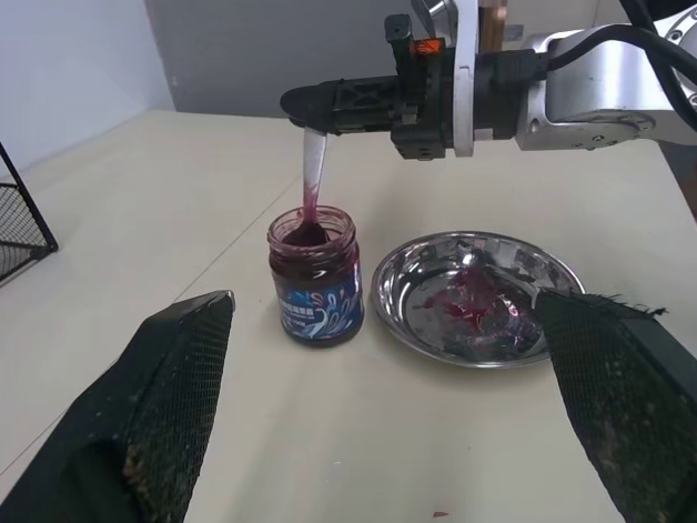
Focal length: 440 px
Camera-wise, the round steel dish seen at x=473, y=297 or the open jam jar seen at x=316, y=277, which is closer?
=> open jam jar
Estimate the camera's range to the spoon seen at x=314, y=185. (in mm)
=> 262
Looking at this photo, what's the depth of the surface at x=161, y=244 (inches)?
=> 16.1
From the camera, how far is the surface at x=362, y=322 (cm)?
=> 30.2
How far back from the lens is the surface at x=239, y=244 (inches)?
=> 15.8
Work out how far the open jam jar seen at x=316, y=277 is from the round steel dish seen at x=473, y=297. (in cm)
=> 12.5
